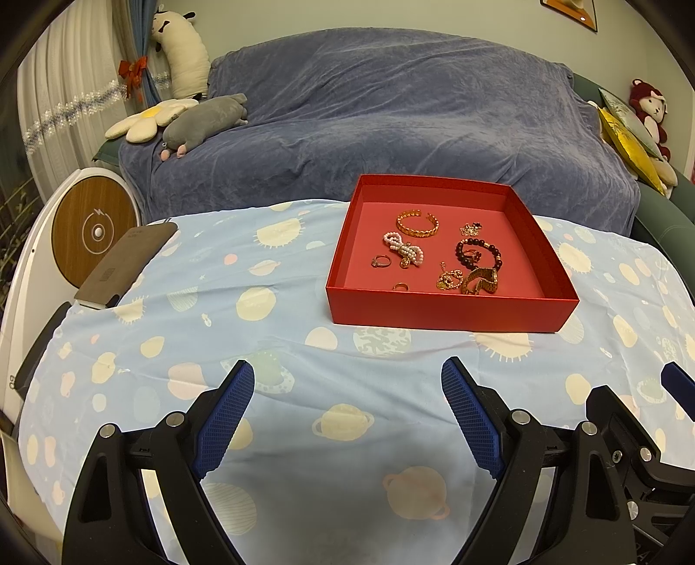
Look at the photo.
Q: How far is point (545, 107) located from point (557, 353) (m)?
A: 1.317
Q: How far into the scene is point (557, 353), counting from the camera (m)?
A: 0.204
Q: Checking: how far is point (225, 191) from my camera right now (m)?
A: 0.832
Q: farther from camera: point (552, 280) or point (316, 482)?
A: point (552, 280)
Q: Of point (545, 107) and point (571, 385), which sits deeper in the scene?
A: point (545, 107)
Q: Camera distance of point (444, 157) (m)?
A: 0.696
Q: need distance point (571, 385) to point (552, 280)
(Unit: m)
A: 0.115
